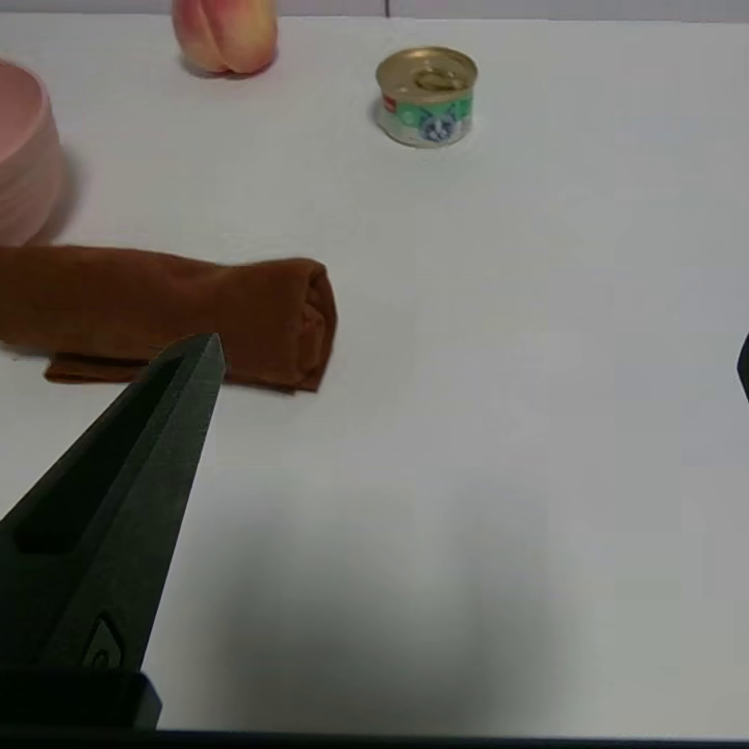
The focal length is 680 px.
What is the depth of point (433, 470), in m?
0.307
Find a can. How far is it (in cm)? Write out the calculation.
Pixel: (427, 74)
Endpoints: (382, 97), (472, 97)
Span in pixels = 472 - 382 = 90 px
Real span: about 5.9 cm
Distance = focal length * real span / span in pixels = 680 * 5.9 / 90 = 44.6 cm
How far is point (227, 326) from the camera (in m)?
0.304
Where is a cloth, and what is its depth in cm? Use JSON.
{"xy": [98, 305], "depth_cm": 30.9}
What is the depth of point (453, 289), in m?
0.375
